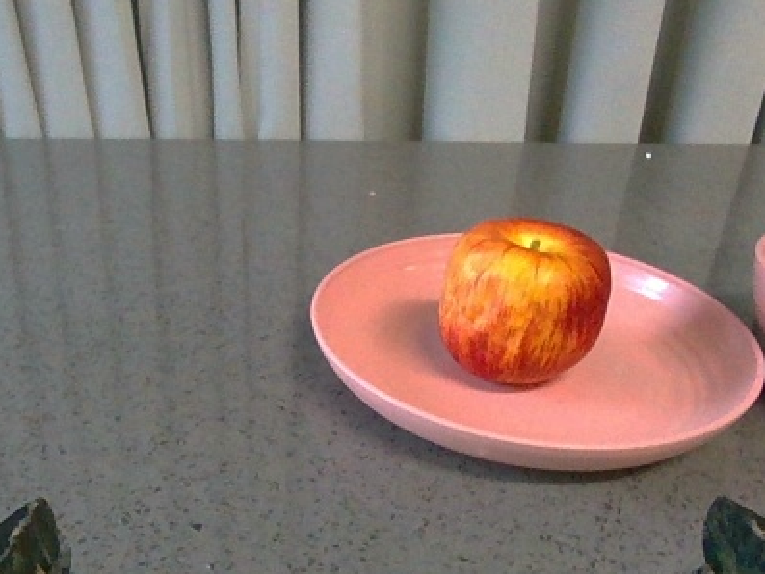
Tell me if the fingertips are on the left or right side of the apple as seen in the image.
left
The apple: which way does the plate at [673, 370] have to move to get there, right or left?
left
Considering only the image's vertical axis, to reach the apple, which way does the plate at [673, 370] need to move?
up
